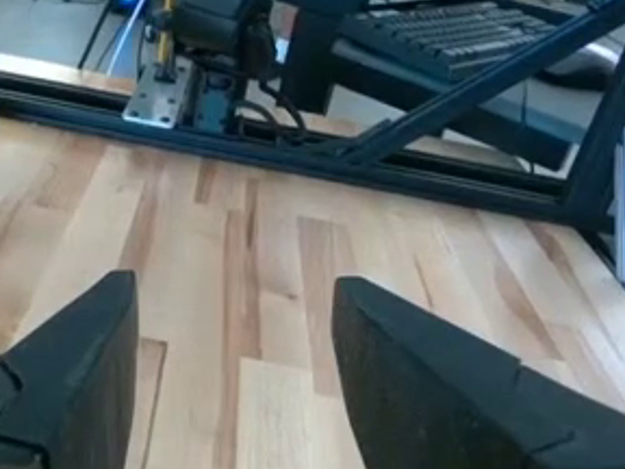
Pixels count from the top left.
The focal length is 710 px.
1. how far is the spot at pixel (465, 287) from the spot at pixel (554, 252) in real life
Tell me briefly.
About 13.3cm.
2. Can you tell if the spot at pixel (504, 1) is more than 180cm away from the camera? Answer yes or no.
no
3. Compare the depth of the spot at pixel (244, 181) and the spot at pixel (200, 454). Which is farther? Tell me briefly.
My answer is the spot at pixel (244, 181).
4. Work out how far the spot at pixel (465, 287) is from the camera's viewpoint. Tell me briefly.
About 57.3cm from the camera.
